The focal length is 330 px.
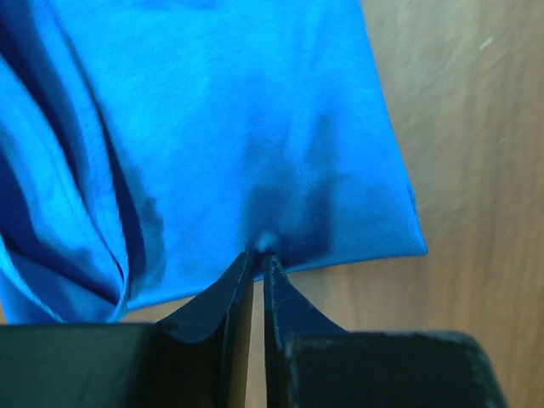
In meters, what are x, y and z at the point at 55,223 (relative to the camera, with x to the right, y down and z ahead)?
(-0.098, 0.008, 0.145)

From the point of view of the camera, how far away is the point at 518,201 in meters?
0.13

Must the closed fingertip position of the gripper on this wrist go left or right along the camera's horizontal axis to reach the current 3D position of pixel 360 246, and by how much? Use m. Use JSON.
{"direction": "right", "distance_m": 0.044}

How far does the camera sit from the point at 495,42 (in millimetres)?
113

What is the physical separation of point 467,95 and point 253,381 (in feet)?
0.39

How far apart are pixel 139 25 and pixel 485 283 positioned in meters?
0.17

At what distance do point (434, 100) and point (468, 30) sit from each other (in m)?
0.03

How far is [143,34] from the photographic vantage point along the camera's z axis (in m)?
0.12

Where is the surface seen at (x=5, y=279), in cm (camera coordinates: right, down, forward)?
(-12.3, 3.3, 14.8)

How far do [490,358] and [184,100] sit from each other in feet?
0.58

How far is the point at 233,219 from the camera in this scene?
14.3 centimetres

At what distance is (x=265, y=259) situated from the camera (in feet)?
0.44

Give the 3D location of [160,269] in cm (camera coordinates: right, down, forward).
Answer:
(-5.4, 2.9, 15.3)

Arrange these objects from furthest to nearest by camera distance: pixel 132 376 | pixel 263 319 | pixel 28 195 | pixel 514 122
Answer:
pixel 28 195
pixel 514 122
pixel 263 319
pixel 132 376

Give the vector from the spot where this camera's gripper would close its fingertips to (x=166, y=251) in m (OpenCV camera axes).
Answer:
(-0.042, -0.004, 0.002)

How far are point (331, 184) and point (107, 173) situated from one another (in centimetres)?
9.3

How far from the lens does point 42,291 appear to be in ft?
0.48

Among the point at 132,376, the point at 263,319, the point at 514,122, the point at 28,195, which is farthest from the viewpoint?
the point at 28,195

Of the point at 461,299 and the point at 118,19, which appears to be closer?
the point at 118,19

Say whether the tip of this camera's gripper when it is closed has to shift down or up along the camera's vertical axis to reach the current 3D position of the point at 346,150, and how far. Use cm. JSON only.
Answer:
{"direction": "up", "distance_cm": 4.6}

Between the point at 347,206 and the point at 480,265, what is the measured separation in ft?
0.21

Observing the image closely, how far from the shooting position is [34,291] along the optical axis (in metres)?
0.14

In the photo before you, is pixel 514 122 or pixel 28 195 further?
pixel 28 195

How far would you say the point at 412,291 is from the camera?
14.8cm

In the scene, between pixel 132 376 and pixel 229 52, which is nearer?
pixel 132 376

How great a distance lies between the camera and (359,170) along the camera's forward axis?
0.13m

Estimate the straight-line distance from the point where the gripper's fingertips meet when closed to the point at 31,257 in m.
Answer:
0.10
